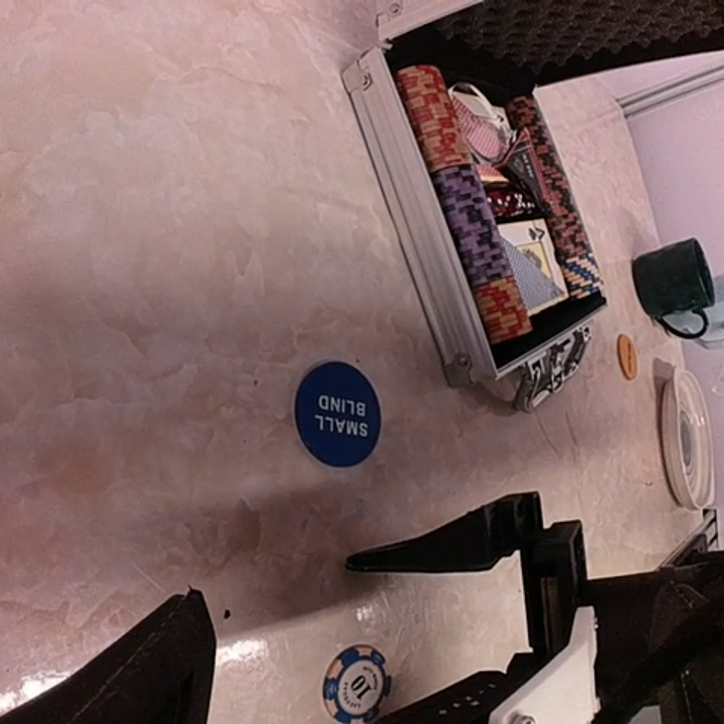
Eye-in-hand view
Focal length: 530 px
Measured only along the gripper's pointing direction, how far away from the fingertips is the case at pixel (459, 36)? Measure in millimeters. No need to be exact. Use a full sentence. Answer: The along-axis distance from the fingertips to the case works out to 318 mm.
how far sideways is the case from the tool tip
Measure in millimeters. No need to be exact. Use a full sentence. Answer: To be in line with the case, the fingertips should slide 25 mm right.
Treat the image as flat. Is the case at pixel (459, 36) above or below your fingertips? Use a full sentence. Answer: The case at pixel (459, 36) appears above the fingertips in the image.
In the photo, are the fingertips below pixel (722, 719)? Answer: No.
